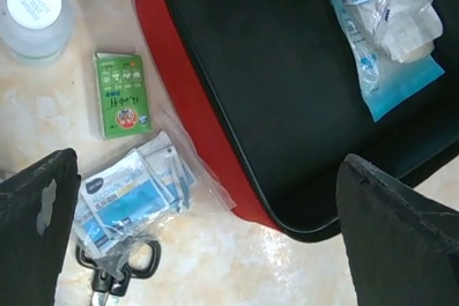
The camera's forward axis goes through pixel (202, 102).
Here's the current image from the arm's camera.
Please provide the camera-relative position of the white bottle as an (x, y, z) triple in cm, using the convention x right, y down, z forward.

[-9.1, -4.4, 26.8]

